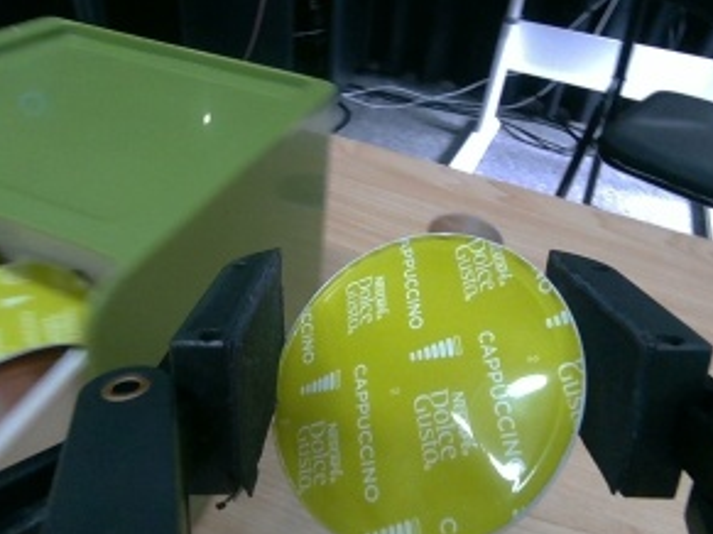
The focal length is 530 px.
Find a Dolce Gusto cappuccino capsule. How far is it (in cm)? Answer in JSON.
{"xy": [430, 385], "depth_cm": 7.5}
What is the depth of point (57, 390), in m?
0.10
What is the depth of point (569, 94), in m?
1.87
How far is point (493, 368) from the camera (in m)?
0.07
